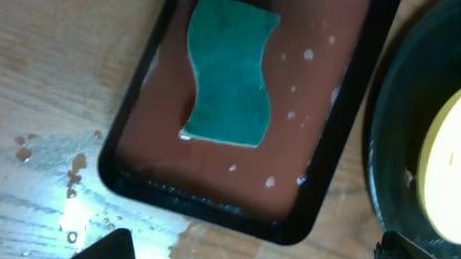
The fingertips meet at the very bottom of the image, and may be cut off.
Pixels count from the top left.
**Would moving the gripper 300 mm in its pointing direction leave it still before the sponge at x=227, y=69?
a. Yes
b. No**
b

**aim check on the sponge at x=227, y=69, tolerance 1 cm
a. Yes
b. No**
b

